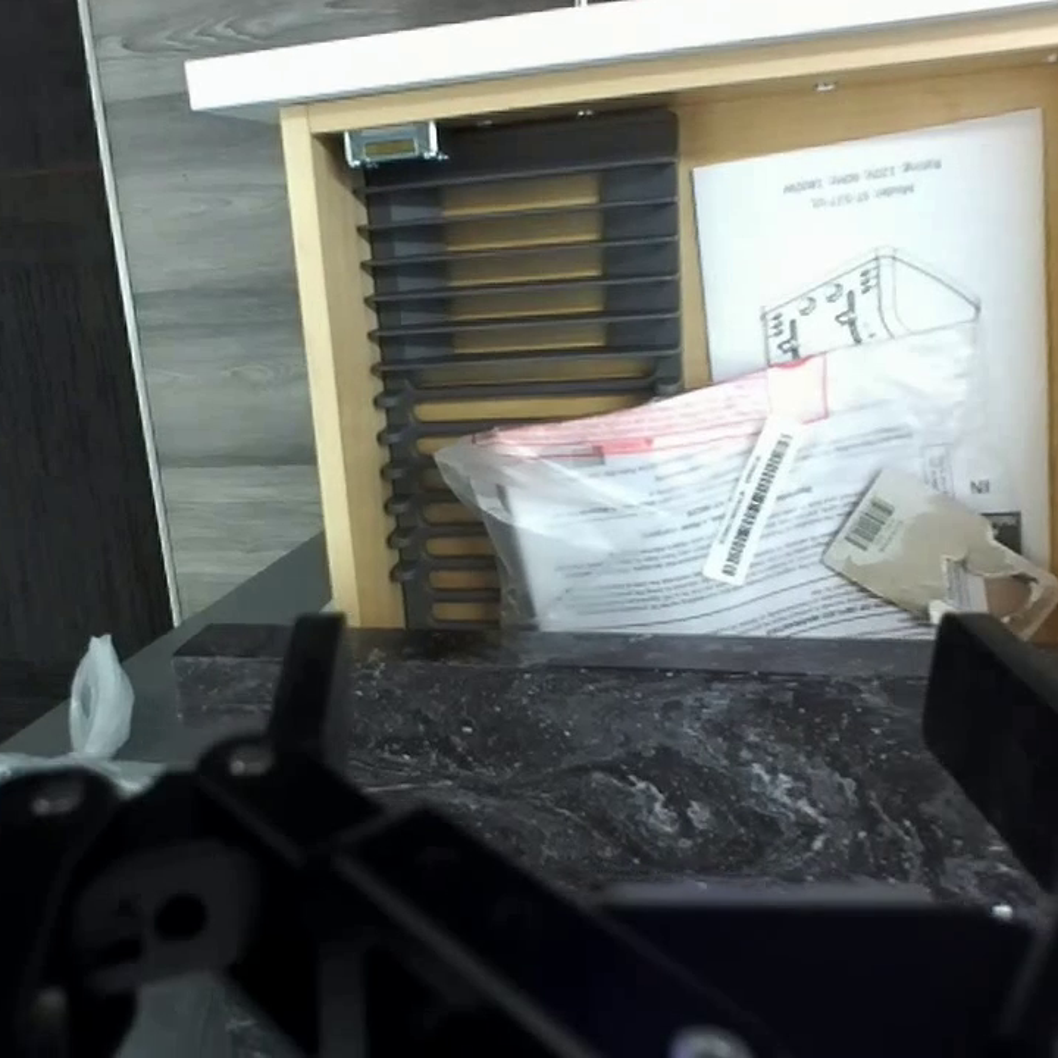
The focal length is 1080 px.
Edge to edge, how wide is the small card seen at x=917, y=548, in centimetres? I'd put it at 5.4 centimetres.
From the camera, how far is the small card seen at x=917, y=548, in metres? Approximately 0.514 metres.
